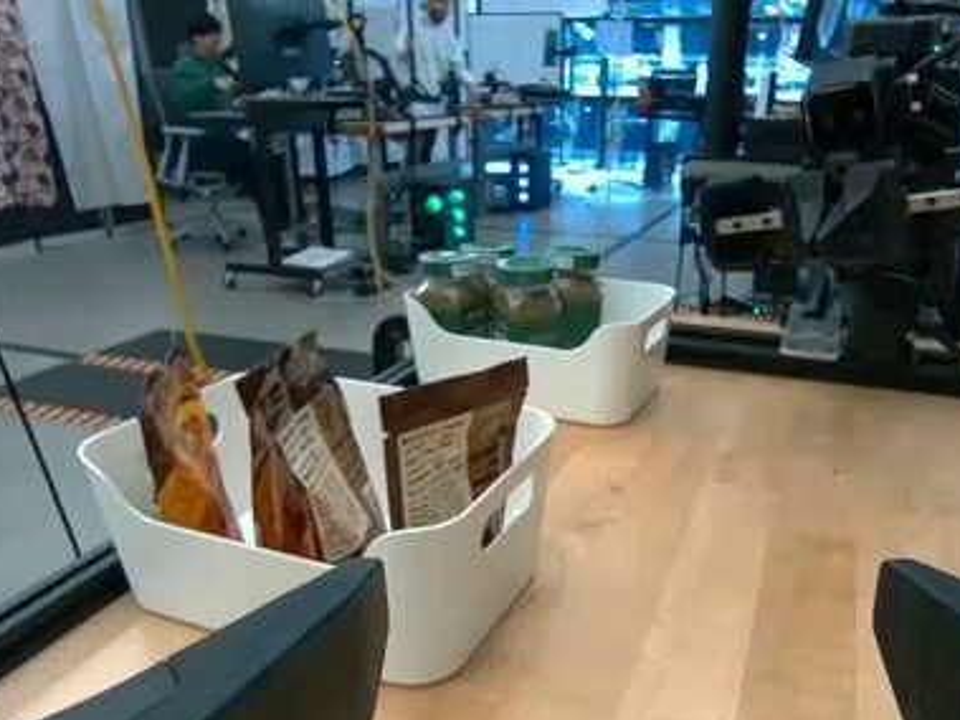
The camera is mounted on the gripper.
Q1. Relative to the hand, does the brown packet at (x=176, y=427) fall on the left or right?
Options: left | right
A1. left

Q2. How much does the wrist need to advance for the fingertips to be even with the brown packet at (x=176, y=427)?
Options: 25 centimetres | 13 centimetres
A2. 25 centimetres

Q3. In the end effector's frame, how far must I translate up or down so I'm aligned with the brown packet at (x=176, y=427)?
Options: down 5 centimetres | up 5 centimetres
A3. down 5 centimetres

